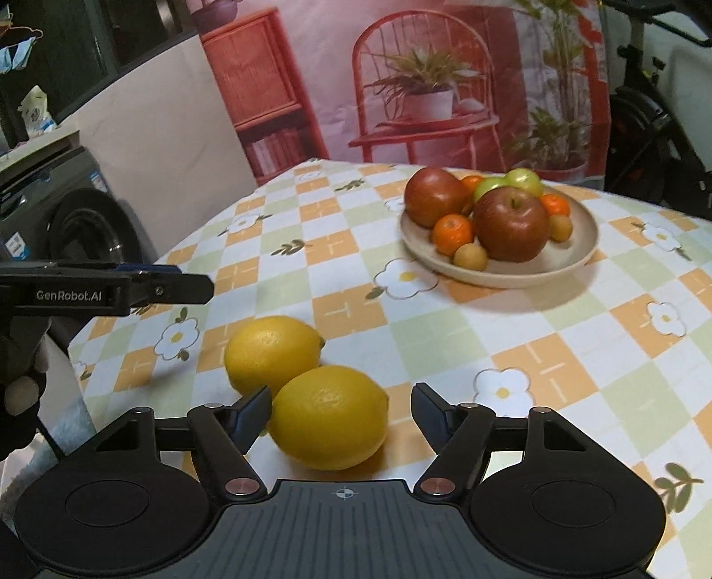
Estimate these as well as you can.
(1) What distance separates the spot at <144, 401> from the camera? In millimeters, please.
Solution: 251
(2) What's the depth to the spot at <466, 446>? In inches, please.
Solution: 2.8
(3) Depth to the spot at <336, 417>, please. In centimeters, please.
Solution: 12.6
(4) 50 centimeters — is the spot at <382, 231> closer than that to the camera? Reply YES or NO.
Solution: YES.
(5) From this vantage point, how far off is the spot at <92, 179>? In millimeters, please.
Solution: 928
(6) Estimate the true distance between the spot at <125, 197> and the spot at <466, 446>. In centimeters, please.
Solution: 143.5
